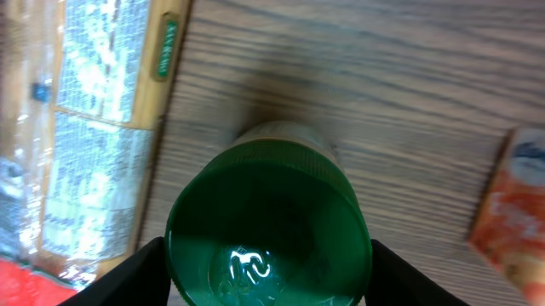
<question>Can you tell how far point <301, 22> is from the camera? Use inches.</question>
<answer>6 in</answer>
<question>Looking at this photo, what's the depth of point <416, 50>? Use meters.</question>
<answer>0.14 m</answer>
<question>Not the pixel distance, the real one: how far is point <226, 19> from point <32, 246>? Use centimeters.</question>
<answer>17 cm</answer>
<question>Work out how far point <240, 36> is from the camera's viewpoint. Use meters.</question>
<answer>0.15 m</answer>
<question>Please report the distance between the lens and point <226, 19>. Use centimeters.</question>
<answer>15 cm</answer>
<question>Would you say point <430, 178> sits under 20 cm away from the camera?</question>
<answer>yes</answer>
